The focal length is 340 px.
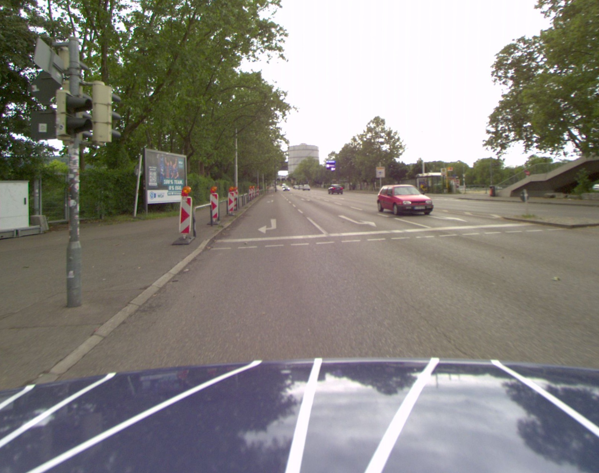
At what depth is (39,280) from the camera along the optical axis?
22.6ft

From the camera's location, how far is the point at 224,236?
12.5 metres

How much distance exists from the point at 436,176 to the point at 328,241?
38512mm

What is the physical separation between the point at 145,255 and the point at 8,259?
10.3 feet

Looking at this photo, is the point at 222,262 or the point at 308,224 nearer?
the point at 222,262

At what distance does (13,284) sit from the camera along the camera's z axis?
6.65 m

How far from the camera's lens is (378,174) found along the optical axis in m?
57.3

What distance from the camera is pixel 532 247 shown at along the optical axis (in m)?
8.28

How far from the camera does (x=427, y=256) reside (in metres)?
7.88

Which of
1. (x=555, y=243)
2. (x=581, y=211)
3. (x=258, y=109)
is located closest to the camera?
(x=555, y=243)

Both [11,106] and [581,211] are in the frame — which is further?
[581,211]

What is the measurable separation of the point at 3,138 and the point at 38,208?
9.01ft

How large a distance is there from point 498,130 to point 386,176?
1173 inches

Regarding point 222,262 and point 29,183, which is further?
point 29,183

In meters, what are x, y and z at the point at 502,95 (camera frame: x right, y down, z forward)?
(20.94, -14.35, 32.49)

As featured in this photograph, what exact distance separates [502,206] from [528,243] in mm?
15851

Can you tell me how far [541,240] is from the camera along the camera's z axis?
908cm

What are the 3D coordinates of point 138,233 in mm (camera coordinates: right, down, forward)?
(-5701, -188, 12795)

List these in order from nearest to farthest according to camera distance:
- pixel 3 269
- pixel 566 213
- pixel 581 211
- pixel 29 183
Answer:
1. pixel 3 269
2. pixel 29 183
3. pixel 566 213
4. pixel 581 211

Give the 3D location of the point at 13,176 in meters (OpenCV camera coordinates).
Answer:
(-10.15, -2.22, 12.74)

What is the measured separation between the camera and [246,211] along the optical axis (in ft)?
76.6

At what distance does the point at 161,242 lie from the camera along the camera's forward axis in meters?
10.7

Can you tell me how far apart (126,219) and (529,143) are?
35721 mm
